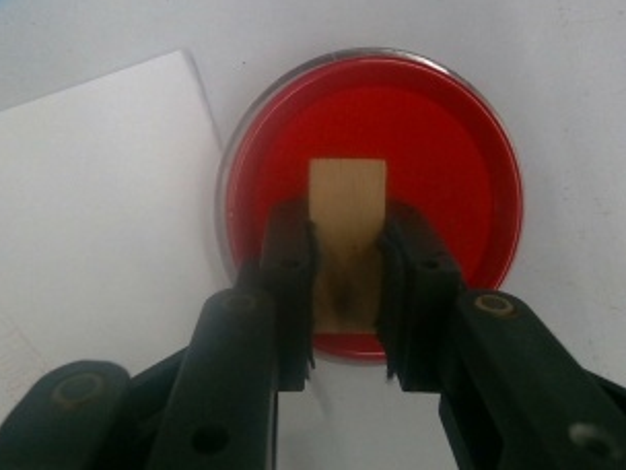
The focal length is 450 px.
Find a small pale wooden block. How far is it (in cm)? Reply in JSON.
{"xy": [344, 180], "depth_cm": 9.0}
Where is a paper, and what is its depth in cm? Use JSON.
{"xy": [46, 266], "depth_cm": 11.8}
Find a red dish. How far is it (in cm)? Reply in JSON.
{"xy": [373, 104], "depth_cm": 11.1}
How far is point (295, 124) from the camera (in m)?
0.110
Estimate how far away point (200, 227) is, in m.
0.121
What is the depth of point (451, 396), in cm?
7.3
